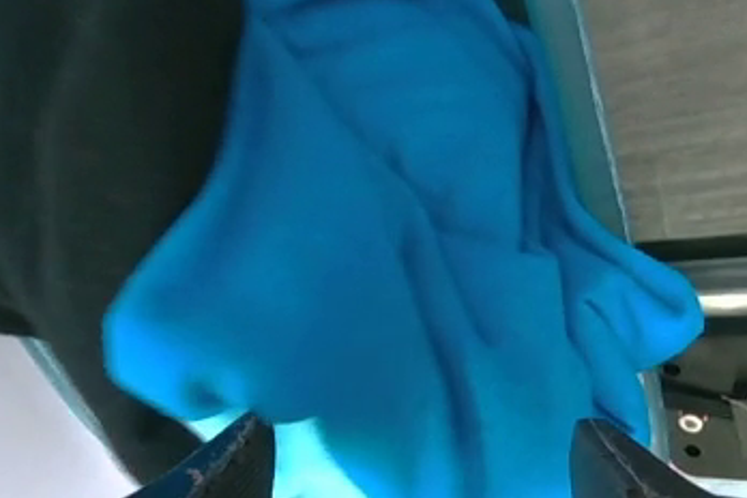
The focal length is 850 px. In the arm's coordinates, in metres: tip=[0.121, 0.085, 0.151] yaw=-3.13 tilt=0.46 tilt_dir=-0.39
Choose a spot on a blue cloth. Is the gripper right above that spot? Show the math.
Blue cloth: pixel (391, 280)
Going straight down, the gripper lands at: (513, 287)
Error right in the picture: about -0.018 m
Error up in the picture: about 0.010 m
Picture right, in the arm's axes = (cos(yaw), sin(yaw)) = (cos(-3.13), sin(-3.13)) = (-1.000, -0.012)
Picture up, in the arm's axes = (-sin(yaw), cos(yaw)) = (0.012, -1.000)
Move = error right * picture right + error up * picture up = -0.018 * (-1.000, -0.012) + 0.010 * (0.012, -1.000) = (0.018, -0.010) m
Target = tip + move = (0.121, 0.085) + (0.018, -0.010) = (0.139, 0.075) m
Distance to move = sqrt(0.018^2 + (-0.010)^2) = 0.021 m
Lined up (within 0.02 m)? 0.021 >= 0.02, so no
